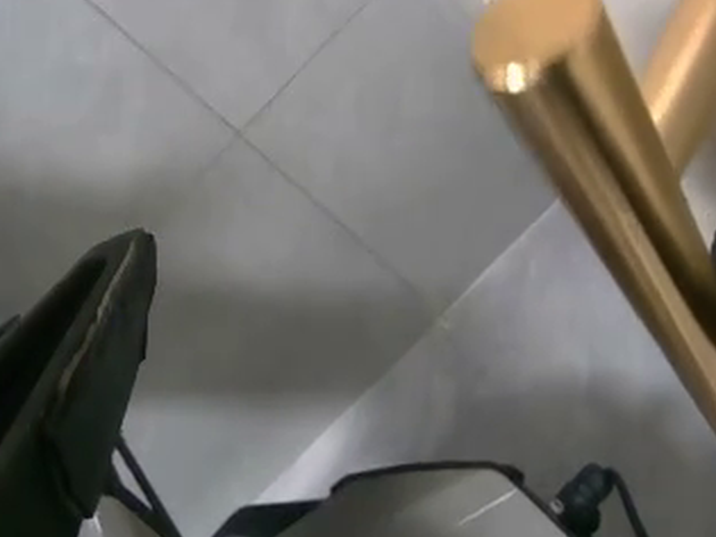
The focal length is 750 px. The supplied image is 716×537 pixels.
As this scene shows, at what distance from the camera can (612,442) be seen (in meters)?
0.765

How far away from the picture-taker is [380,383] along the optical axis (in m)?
0.946

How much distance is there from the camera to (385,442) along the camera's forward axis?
952mm

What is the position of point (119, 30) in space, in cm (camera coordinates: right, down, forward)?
(-17.3, -17.3, 54.4)

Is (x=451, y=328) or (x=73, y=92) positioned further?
(x=451, y=328)

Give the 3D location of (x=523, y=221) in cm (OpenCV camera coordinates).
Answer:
(19.1, -5.3, 84.8)

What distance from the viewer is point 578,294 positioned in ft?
2.806

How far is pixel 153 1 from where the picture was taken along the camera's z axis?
1.773 feet

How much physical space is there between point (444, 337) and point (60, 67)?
1.831ft

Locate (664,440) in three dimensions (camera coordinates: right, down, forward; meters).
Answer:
(0.307, 0.172, 0.731)

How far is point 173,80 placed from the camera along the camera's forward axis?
23.01 inches

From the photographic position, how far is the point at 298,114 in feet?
2.112

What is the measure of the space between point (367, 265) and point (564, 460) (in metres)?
0.299

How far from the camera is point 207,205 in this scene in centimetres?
67.6

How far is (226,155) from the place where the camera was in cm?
65.0

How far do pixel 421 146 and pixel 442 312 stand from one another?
0.247m

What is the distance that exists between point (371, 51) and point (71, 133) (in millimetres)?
253

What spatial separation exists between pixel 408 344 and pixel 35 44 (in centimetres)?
53.4

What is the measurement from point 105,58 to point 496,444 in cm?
58.1
